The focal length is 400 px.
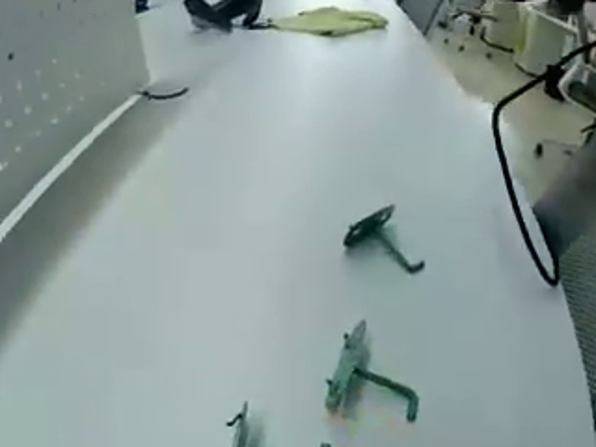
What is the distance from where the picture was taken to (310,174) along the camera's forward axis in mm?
312

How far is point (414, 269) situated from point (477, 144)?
8.49 inches

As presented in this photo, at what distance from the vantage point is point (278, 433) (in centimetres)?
15.5

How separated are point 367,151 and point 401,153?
0.102 ft

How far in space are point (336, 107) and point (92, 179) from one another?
261 mm

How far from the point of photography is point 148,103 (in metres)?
0.441

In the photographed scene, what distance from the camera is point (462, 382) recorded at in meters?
0.176

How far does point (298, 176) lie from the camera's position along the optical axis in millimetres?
309

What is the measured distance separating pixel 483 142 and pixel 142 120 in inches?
14.38

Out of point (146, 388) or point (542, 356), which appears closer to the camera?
point (146, 388)

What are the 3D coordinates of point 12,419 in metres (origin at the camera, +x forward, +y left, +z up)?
(0.142, 0.143, -0.097)

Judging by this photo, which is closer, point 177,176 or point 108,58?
point 177,176

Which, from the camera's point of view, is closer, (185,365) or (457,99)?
(185,365)

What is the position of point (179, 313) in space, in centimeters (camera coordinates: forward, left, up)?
(20.3, 6.4, -4.9)

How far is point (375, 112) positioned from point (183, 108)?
21.0 cm

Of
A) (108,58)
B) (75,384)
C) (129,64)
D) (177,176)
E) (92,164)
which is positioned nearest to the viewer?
(75,384)

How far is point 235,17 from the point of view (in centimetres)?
78.9

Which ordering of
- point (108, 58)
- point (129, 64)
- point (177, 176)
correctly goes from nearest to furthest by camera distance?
point (177, 176) < point (108, 58) < point (129, 64)

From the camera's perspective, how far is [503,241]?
10.30 inches

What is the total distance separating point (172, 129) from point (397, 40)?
21.73 inches

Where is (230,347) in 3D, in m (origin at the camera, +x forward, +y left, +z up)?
(0.188, 0.033, -0.062)

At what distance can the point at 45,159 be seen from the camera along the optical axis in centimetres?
29.8

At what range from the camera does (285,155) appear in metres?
0.333
